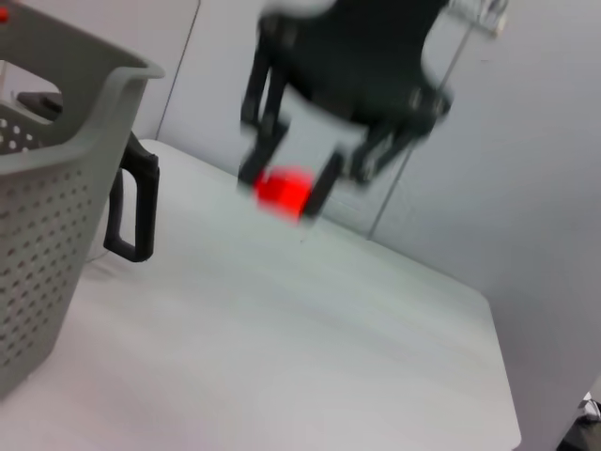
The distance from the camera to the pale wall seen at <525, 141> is 0.81m.
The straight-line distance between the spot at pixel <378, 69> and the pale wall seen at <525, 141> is 0.58m.
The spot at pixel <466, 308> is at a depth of 0.77m.
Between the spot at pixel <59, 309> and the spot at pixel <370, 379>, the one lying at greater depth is the spot at pixel <370, 379>.
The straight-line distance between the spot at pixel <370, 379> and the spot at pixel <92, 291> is 0.24m.
